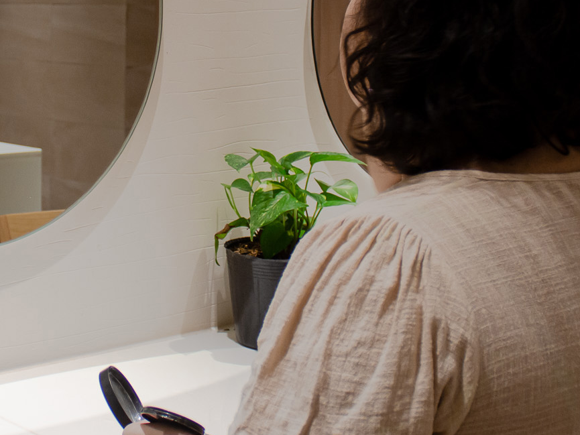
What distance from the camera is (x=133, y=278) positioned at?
1.72 m

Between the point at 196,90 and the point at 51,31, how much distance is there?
32cm

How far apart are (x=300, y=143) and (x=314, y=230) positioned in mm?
1143

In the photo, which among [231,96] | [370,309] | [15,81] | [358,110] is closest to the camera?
[370,309]

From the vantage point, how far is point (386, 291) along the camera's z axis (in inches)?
30.4

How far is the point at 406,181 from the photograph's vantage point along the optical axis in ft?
2.90

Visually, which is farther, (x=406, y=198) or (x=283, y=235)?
(x=283, y=235)

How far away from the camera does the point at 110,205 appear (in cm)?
166

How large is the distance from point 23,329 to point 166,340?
0.29 metres

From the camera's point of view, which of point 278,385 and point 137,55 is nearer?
point 278,385

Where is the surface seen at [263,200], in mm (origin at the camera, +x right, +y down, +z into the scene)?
(-46, -29, 1677)

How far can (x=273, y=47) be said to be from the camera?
6.12 feet

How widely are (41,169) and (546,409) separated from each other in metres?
0.97

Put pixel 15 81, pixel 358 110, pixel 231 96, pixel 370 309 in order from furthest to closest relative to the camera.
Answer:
1. pixel 231 96
2. pixel 15 81
3. pixel 358 110
4. pixel 370 309

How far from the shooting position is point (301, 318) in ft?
2.67

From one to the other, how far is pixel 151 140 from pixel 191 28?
8.2 inches

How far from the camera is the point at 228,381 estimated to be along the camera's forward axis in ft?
5.24

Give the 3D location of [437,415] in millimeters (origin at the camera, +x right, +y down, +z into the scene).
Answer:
(109, 147, 778)

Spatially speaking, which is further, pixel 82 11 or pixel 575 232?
pixel 82 11

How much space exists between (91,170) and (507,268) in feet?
3.11

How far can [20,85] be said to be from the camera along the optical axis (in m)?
1.49

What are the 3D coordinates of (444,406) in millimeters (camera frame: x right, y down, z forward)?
(114, 140, 772)

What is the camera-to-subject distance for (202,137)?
5.82ft
